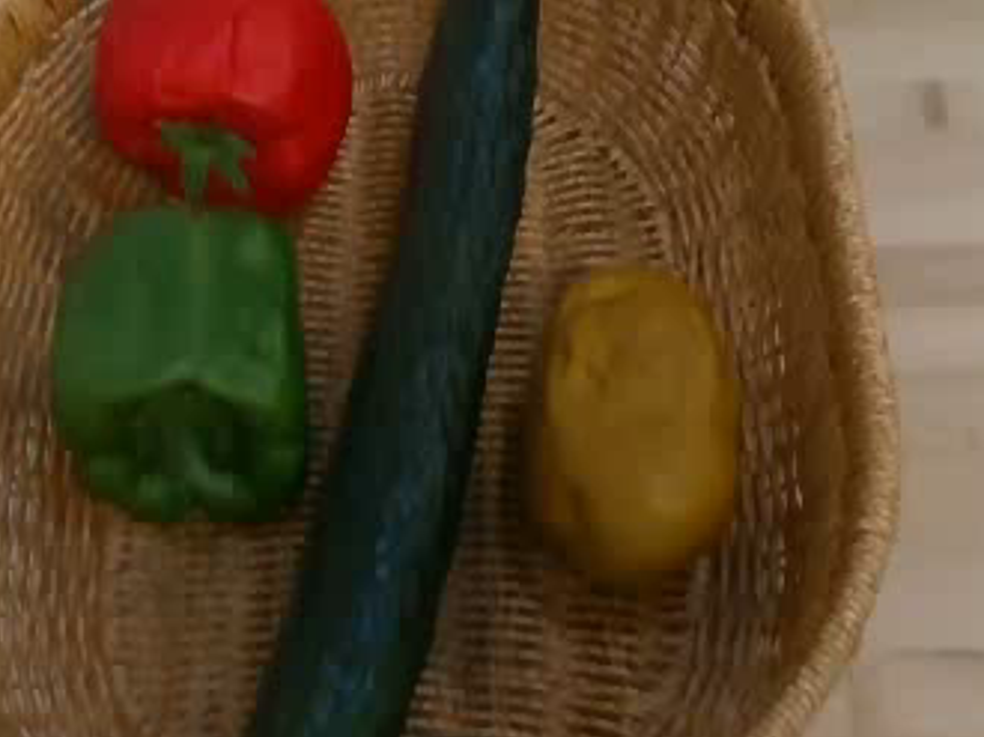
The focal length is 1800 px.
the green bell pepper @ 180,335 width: 64 millimetres
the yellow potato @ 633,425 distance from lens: 465 millimetres
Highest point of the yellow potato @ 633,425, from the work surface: 69 millimetres
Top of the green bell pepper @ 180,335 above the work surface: 75 millimetres
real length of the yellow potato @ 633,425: 87 millimetres
